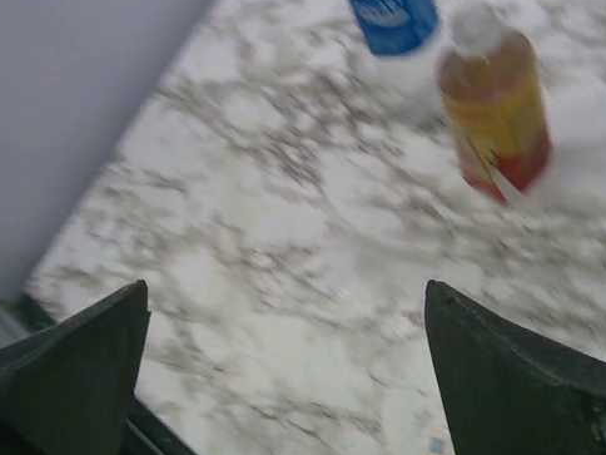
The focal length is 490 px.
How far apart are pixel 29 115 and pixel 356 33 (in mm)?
446

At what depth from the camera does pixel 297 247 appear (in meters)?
0.511

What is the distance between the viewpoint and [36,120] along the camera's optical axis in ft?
2.181

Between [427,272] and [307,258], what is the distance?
0.124 m

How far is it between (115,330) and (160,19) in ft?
2.444

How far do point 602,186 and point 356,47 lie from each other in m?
0.325

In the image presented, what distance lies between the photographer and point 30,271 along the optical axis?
0.722 meters

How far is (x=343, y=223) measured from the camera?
1.635 feet

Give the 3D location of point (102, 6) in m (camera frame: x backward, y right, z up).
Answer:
(-0.685, -0.282, 0.309)

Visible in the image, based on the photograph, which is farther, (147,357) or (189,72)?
(189,72)

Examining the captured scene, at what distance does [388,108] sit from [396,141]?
0.149ft

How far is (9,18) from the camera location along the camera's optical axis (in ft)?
1.982

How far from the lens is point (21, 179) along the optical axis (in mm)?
674

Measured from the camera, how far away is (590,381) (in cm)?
7.1

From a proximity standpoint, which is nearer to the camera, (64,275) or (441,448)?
(441,448)

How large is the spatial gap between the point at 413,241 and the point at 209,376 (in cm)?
24.3

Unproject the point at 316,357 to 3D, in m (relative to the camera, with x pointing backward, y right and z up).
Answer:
(-0.451, 0.012, -0.120)

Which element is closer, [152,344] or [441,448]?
[441,448]

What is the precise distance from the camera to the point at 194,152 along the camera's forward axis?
2.128 feet

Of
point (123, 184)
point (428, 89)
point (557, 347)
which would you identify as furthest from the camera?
point (123, 184)

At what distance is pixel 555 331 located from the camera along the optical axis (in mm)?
372

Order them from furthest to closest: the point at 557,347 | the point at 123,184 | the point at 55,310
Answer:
the point at 123,184 → the point at 55,310 → the point at 557,347

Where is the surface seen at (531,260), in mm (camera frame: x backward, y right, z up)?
(-401, 188, -27)
